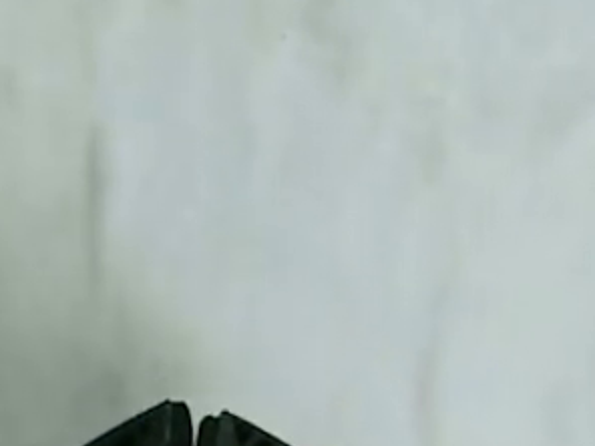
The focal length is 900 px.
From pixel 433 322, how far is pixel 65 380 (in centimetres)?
6.2

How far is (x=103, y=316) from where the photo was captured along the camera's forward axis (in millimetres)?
147

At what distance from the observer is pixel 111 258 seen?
15.0 centimetres

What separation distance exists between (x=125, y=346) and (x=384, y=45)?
0.069m

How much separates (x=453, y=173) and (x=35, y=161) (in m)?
0.071

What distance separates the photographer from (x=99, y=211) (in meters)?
0.152

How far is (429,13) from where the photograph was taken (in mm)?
165

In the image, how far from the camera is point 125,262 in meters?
0.150

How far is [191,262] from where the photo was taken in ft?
0.494

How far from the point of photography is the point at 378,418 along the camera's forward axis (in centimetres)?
14.7

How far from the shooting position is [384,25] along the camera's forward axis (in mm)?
164

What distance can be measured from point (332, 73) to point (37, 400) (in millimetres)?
75

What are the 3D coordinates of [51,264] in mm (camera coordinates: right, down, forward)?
(-41, 7, 149)

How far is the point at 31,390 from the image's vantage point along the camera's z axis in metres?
0.144

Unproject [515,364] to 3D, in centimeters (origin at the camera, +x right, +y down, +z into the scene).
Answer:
(3.6, 2.4, 15.1)

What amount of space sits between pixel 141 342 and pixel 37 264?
0.022 metres

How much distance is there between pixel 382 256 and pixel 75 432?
0.059 m

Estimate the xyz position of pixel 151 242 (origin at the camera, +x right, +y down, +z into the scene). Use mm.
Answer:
(-24, 3, 151)
